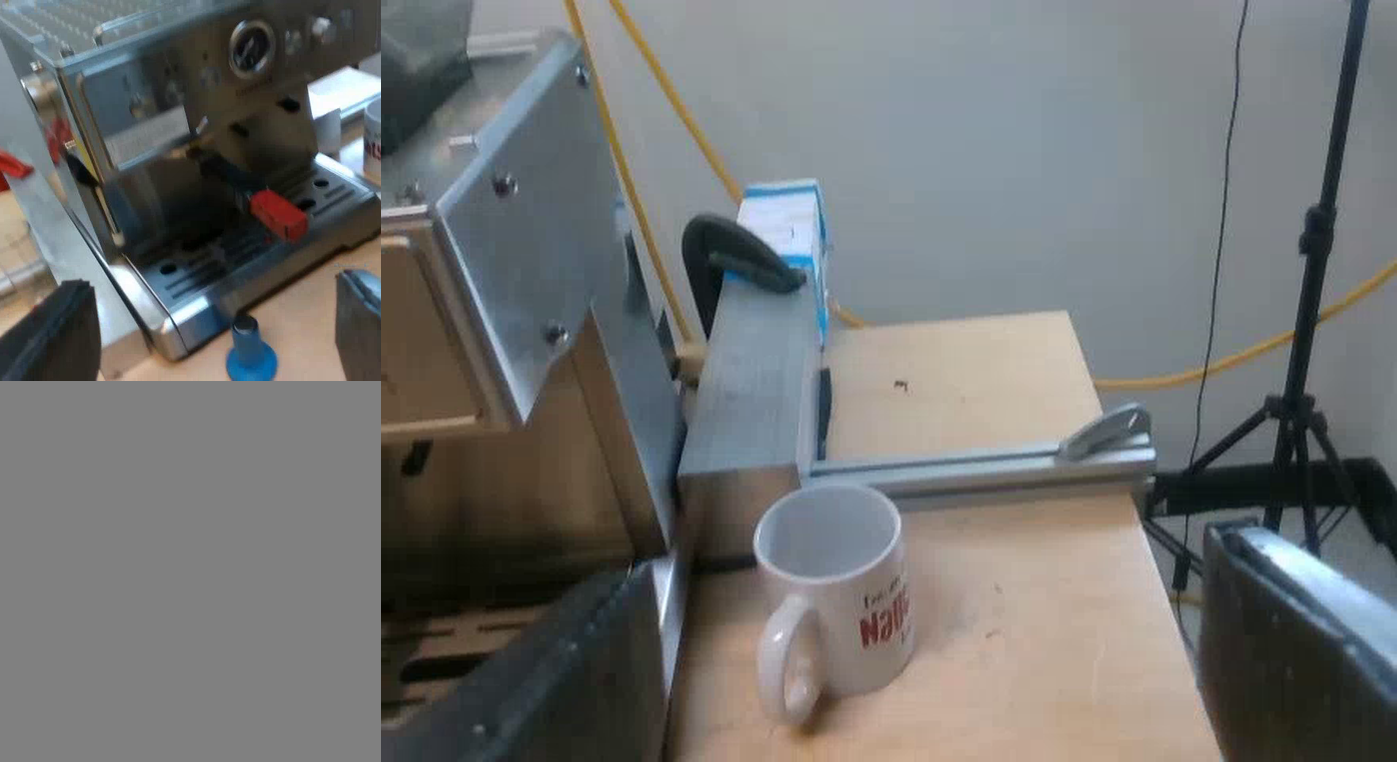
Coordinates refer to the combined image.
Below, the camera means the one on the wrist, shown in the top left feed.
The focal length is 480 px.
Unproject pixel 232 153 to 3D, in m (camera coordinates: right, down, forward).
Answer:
(0.051, -0.046, 0.582)

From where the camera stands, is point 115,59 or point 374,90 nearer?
point 115,59

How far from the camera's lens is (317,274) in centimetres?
55.6

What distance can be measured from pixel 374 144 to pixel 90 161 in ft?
1.40

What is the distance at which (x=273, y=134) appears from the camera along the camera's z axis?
1.977ft

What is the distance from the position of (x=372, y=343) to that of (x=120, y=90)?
0.962ft

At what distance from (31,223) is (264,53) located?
1.339 feet

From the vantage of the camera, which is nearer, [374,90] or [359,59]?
[359,59]

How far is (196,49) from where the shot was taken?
0.37 m

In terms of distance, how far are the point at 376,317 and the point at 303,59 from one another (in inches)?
14.63

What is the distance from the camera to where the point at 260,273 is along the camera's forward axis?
1.658ft

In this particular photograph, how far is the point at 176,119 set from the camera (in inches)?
15.37

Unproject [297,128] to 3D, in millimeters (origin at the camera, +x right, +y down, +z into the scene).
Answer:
(138, -81, 621)

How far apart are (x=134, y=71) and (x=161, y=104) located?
35 millimetres

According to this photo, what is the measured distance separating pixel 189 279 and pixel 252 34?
0.842ft

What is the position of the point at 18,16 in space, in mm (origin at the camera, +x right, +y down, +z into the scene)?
(-169, -170, 485)

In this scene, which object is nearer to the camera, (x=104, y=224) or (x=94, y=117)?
(x=94, y=117)

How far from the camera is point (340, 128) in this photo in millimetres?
722

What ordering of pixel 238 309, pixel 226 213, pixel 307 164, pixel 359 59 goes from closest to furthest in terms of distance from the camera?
1. pixel 359 59
2. pixel 238 309
3. pixel 226 213
4. pixel 307 164

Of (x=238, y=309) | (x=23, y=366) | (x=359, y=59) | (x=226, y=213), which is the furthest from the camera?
(x=226, y=213)

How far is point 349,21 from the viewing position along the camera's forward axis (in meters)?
0.44

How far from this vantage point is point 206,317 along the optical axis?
48.7 cm

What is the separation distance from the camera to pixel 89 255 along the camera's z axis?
586 mm
